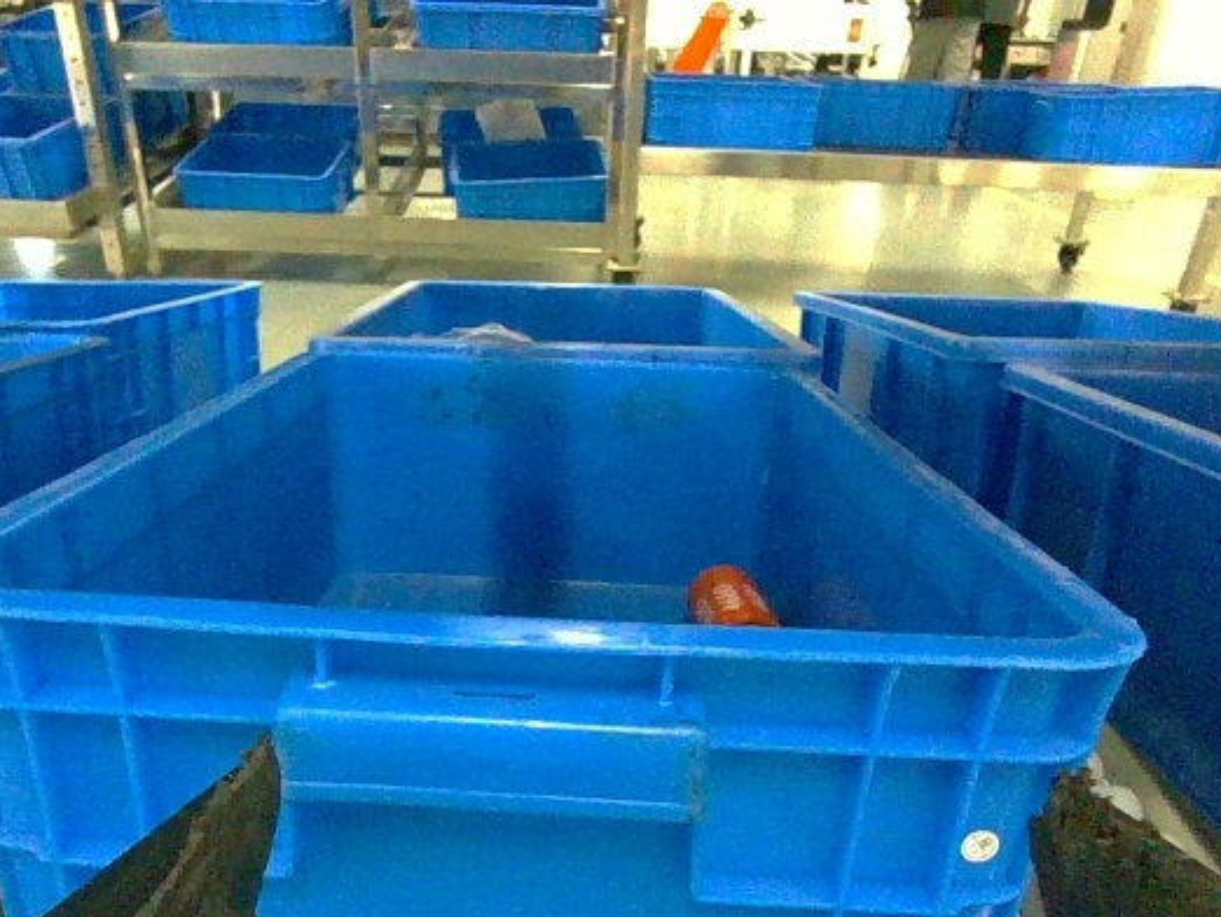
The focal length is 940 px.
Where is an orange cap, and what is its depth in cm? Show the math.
Pixel: (723, 595)
Edges: (688, 595), (761, 595)
Size in the image = 761 - 688 = 73 px
Physical size ≈ 4.3 cm
Depth = focal length * physical size / size in the image = 940 * 4.3 / 73 = 55.4 cm
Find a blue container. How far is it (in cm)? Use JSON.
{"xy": [548, 773], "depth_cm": 22.8}
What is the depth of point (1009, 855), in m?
0.25
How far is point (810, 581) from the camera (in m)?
0.50
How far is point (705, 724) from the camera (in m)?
0.23
